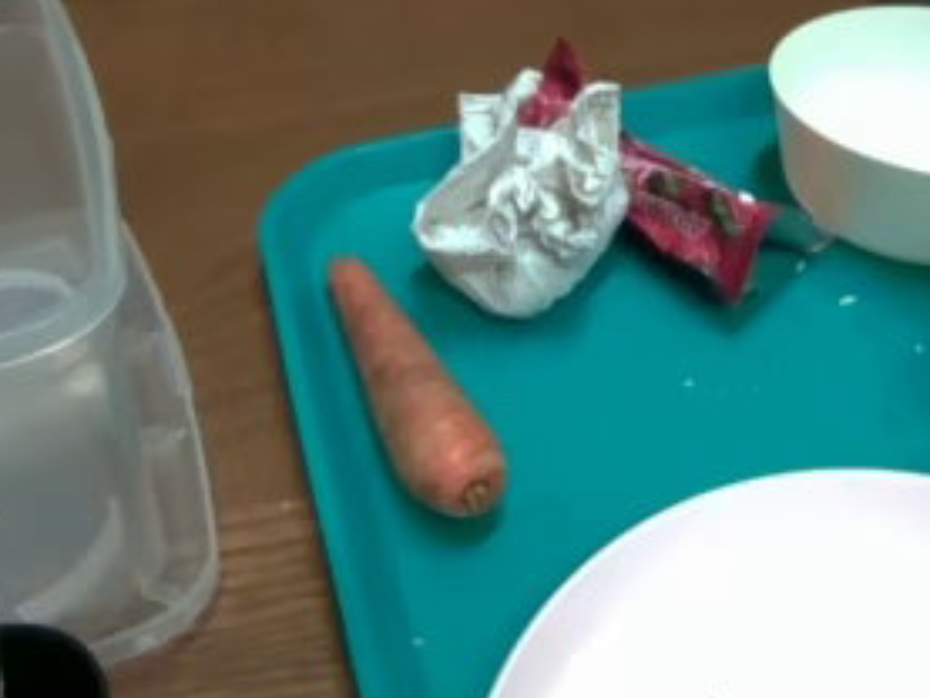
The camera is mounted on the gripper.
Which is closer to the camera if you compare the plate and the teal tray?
the plate
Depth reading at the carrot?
28.9 cm
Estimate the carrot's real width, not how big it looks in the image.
2.2 cm
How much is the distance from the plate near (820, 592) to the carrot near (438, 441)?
10.3 cm
